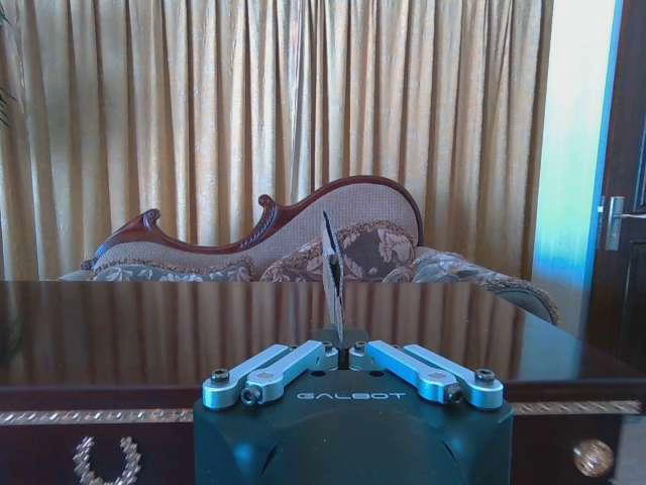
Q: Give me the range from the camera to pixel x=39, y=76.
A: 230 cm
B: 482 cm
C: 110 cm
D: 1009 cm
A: A
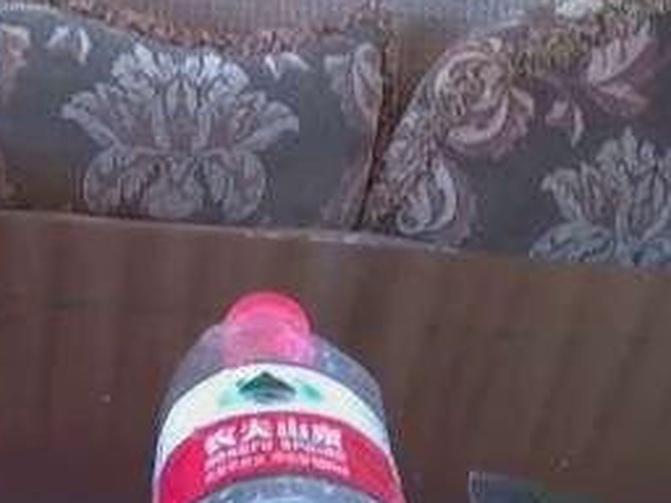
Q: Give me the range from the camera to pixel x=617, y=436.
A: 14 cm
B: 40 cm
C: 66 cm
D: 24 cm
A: B
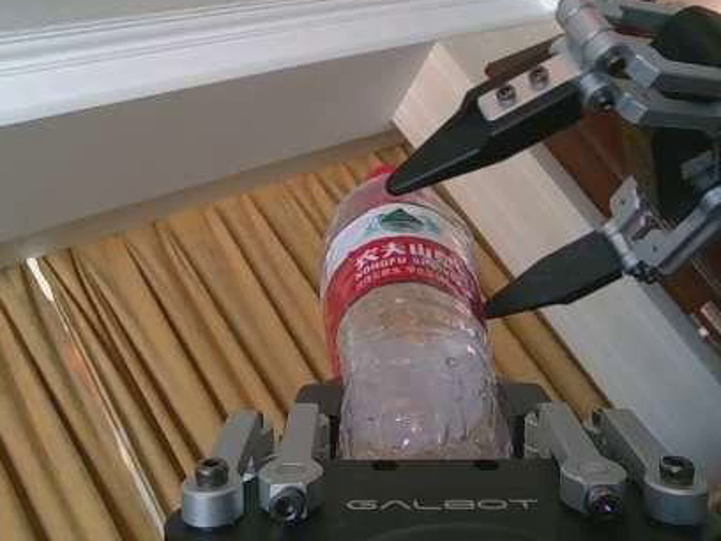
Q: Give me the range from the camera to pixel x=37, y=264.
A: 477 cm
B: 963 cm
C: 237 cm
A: C
